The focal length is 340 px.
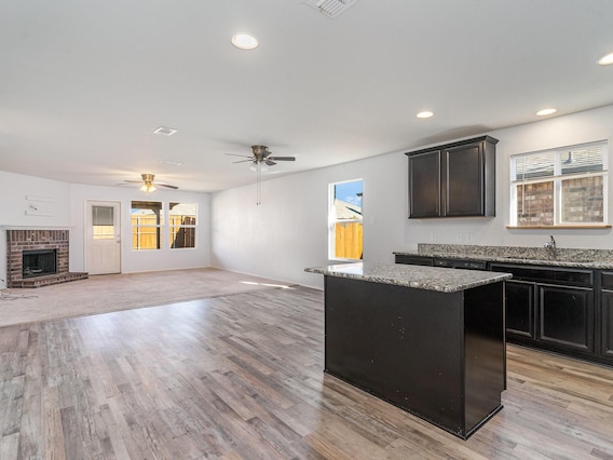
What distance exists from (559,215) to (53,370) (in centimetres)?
534

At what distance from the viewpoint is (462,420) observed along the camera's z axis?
2.02m

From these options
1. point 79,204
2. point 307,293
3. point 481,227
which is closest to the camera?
point 481,227

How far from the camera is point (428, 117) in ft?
12.4

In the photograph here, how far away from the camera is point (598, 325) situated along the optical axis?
3023 mm

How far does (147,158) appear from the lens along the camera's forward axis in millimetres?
5914

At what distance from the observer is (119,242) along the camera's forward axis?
9.70m

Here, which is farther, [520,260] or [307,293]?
[307,293]

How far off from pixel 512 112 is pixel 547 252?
1588 millimetres

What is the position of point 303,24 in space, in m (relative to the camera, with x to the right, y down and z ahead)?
(-0.02, -1.26, 2.09)

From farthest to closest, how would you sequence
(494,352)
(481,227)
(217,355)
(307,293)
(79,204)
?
(79,204)
(307,293)
(481,227)
(217,355)
(494,352)

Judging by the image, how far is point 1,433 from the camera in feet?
7.08

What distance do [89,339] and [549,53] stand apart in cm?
512

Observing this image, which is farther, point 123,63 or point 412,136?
point 412,136

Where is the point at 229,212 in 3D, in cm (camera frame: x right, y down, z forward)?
(-228, -53, 1019)

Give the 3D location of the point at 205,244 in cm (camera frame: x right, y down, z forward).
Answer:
(-328, 47, 1121)

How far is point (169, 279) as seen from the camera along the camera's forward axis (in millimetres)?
8532

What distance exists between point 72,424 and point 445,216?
4.27 metres

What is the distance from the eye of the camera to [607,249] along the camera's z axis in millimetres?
3375

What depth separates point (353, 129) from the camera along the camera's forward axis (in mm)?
4250

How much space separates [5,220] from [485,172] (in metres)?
9.07

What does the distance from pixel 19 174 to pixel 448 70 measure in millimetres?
8767

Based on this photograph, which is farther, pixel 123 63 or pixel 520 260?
pixel 520 260
